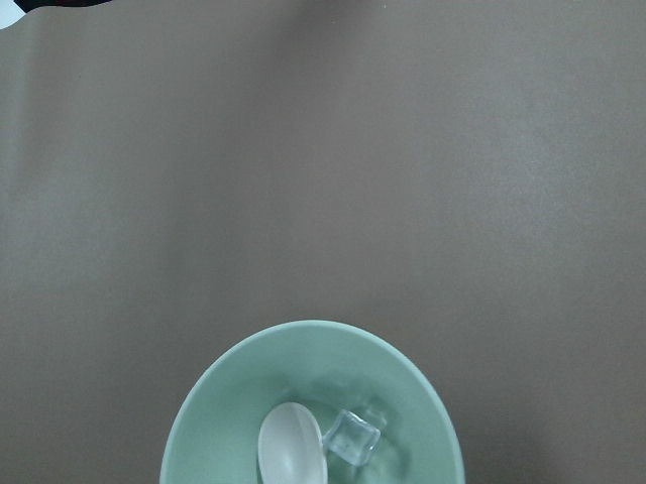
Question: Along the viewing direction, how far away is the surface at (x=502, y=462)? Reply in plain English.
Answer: The surface at (x=502, y=462) sits 23.2cm from the camera.

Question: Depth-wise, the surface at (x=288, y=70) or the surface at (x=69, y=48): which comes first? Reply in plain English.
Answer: Between the surface at (x=288, y=70) and the surface at (x=69, y=48), the one that comes first in depth is the surface at (x=288, y=70).

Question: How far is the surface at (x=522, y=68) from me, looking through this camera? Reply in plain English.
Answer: The estimated depth of the surface at (x=522, y=68) from the camera is 33.0cm.

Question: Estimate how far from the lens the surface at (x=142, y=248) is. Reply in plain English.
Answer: Measured from the camera, the surface at (x=142, y=248) is 33.4cm away.

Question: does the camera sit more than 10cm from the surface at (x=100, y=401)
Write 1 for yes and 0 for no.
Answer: 1

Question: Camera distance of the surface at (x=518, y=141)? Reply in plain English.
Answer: The surface at (x=518, y=141) appears at a camera distance of 30.6cm.

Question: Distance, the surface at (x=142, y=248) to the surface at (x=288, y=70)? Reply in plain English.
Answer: The surface at (x=142, y=248) and the surface at (x=288, y=70) sit about 18.1cm from each other.

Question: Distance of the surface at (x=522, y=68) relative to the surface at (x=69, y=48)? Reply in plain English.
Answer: In the real scene, the surface at (x=69, y=48) and the surface at (x=522, y=68) are separated by 41.4cm, point to point.

